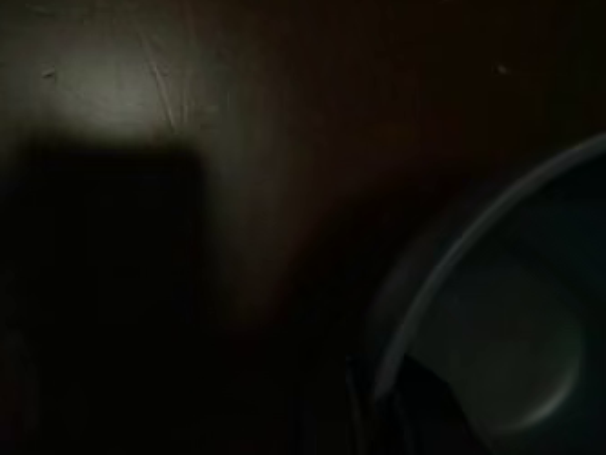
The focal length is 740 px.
Looking through the camera, the spot at column 546, row 415 is about 153 mm away.
The distance separating the spot at column 546, row 415 and the spot at column 270, row 104 is roughly 91 mm.
The camera is separated from the spot at column 579, row 419 by 152 mm.
The camera is separated from the spot at column 70, row 430 by 157 mm.
distance from the spot at column 246, row 35 to the spot at column 579, row 419 is roughly 110 mm
The picture puts the spot at column 497, row 414 at a depth of 153 mm.
Along the camera's viewing axis, the spot at column 15, row 432 is 154 mm out.
